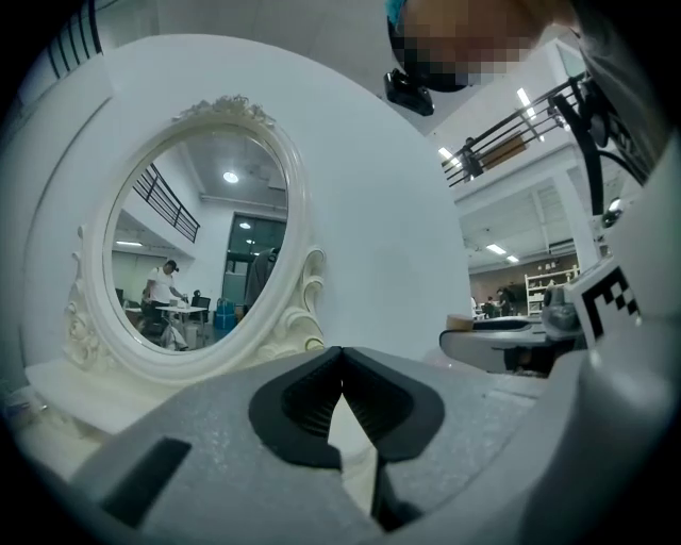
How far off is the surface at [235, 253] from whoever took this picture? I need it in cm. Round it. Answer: 29 cm
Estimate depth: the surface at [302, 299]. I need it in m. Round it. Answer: 0.29 m
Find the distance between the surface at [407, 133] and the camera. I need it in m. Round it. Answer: 0.68 m
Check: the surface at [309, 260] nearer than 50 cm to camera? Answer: yes
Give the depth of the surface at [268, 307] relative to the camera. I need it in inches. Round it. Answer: 10 in
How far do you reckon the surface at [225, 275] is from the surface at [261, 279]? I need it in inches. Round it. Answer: 3 in
